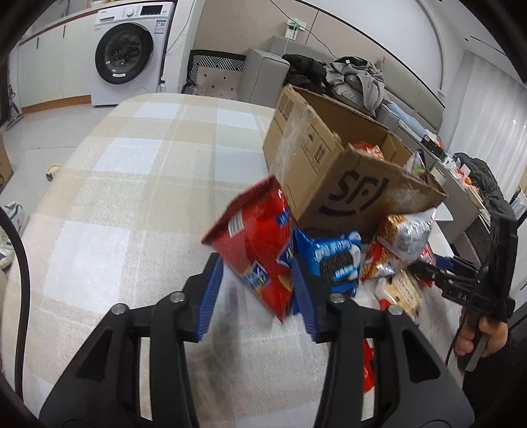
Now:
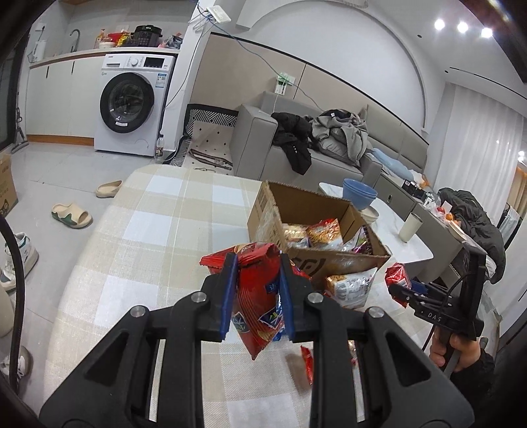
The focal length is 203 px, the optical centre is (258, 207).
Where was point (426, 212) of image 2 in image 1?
[446, 171]
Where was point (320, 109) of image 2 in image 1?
[334, 56]
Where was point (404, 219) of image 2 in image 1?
hidden
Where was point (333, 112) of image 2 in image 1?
[348, 59]
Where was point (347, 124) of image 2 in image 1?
[363, 72]
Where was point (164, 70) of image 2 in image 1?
[163, 16]
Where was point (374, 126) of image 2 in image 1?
[390, 79]
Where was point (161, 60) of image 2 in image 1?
[160, 7]
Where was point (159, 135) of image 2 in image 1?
[160, 81]
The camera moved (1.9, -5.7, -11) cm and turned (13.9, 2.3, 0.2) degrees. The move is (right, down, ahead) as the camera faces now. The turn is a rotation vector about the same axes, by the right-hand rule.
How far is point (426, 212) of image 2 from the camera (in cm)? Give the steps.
Match in image 1: (446, 171)
Lens distortion: too large to triangulate
Depth ≈ 119.8 cm
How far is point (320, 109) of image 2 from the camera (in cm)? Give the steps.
Match in image 1: (334, 56)
Lens distortion: too large to triangulate
Depth ≈ 250.4 cm
